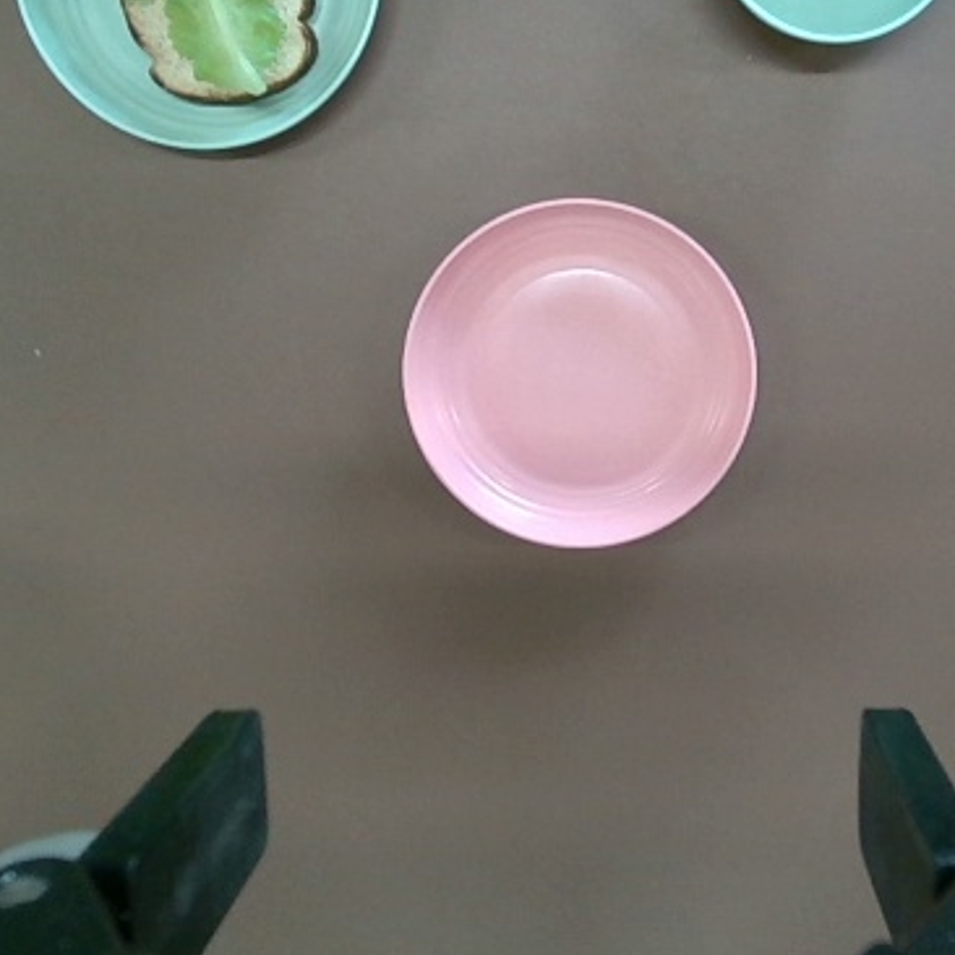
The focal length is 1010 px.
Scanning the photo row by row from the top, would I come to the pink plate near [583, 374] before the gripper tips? Yes.
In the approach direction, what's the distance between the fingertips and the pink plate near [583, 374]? 43.1 cm.
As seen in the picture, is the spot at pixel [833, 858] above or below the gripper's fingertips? Below.
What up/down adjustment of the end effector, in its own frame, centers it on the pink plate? Up 1.1 cm.
